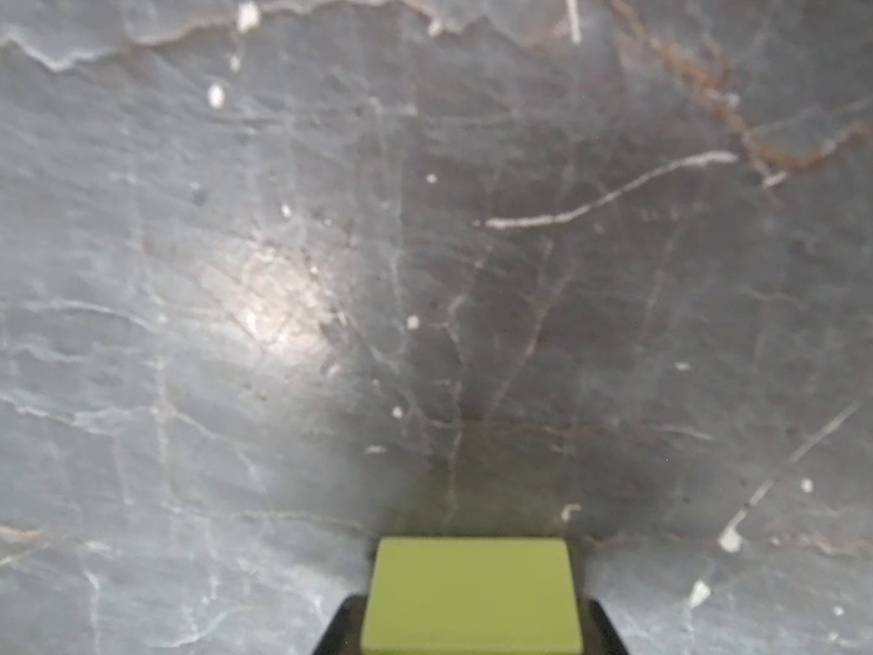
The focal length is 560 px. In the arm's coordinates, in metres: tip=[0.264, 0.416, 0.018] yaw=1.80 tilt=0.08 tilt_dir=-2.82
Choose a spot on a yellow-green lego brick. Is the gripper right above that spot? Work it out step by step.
Yellow-green lego brick: pixel (472, 585)
Where the gripper would land: (483, 624)
Offset right in the picture ≈ -0.002 m
Offset up in the picture ≈ 0.013 m
Picture right, in the arm's axes = (cos(yaw), sin(yaw)) = (cos(1.80), sin(1.80)) = (-0.227, 0.974)
Picture up, in the arm's axes = (-sin(yaw), cos(yaw)) = (-0.974, -0.227)
Move = offset right × picture right + offset up × picture up = -0.002 × (-0.227, 0.974) + 0.013 × (-0.974, -0.227) = (-0.012, -0.005) m
New position = tip + move = (0.264, 0.416) + (-0.012, -0.005) = (0.252, 0.411) m
Distance to move = √((-0.012)² + (-0.005)²) = 0.013 m
Lined up (within 0.02 m)? 0.013 < 0.02, so yes
